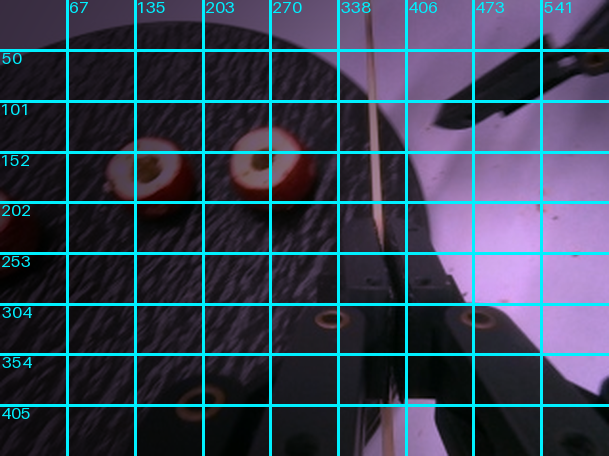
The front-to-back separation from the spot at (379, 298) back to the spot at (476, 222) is 9 cm.
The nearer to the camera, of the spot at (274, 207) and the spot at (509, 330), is the spot at (509, 330).
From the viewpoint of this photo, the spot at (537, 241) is 16 cm away.
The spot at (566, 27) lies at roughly 21 cm from the camera.
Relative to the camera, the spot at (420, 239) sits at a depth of 9 cm.
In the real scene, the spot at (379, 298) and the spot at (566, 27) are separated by 22 cm, point to point.
